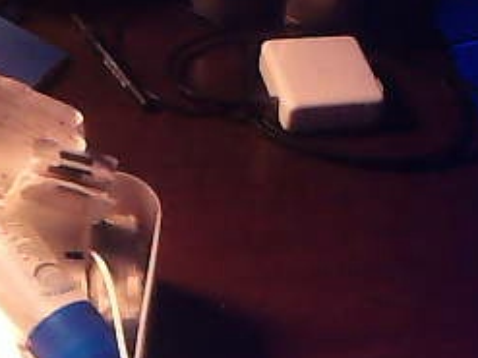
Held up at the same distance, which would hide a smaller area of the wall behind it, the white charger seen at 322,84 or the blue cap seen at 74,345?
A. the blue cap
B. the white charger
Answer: A.
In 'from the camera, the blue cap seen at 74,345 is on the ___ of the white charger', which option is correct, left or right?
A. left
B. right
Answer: A.
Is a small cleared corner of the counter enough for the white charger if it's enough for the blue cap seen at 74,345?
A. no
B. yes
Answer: A.
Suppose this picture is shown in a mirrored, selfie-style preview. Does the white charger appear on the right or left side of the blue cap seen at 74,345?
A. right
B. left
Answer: B.
